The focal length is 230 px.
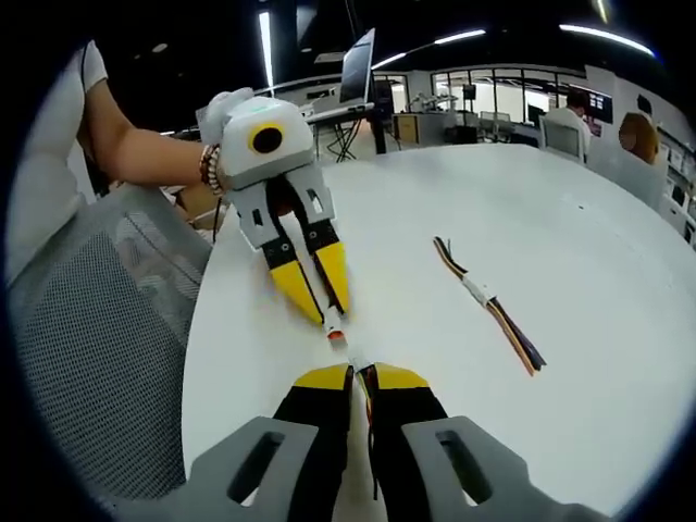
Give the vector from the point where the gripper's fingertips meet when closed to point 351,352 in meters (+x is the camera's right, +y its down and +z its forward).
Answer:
(-0.015, 0.003, 0.019)

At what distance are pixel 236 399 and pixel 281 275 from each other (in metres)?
0.095

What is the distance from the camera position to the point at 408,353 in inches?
5.48

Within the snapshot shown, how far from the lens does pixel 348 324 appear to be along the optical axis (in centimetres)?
16.6

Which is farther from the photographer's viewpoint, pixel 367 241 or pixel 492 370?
pixel 367 241

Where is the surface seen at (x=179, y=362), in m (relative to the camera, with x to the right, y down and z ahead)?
(-0.176, 0.097, 0.165)

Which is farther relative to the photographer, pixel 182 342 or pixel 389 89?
pixel 389 89

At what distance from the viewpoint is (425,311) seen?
0.164m

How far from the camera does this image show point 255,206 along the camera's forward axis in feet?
0.562

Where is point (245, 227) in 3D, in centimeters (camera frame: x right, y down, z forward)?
(-8.8, -3.0, 16.6)

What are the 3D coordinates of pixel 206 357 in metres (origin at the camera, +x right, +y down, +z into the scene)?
(-0.126, 0.076, 0.152)

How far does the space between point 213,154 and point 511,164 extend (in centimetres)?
63.3

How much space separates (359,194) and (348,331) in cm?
26.5

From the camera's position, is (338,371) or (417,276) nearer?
(338,371)

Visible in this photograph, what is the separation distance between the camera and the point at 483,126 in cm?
386.2

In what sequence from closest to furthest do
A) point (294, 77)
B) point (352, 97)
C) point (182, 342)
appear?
point (182, 342)
point (352, 97)
point (294, 77)

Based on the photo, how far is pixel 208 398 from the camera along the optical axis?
12.2 cm

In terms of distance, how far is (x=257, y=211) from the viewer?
0.172m

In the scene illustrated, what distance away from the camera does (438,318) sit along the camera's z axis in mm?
157

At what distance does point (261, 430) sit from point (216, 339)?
0.144 meters

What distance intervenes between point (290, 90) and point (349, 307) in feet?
22.447

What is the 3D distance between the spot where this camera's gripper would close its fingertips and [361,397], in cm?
2.5

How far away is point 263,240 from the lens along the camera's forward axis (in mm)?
163

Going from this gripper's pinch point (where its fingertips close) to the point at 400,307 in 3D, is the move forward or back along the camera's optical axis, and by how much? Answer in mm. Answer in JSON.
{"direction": "forward", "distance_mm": 44}

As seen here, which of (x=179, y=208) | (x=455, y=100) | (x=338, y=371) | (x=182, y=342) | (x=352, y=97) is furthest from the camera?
(x=455, y=100)

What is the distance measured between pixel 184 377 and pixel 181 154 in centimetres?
27.7

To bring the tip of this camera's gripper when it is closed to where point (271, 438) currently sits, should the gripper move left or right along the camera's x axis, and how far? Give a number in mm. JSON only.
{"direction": "left", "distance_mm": 38}
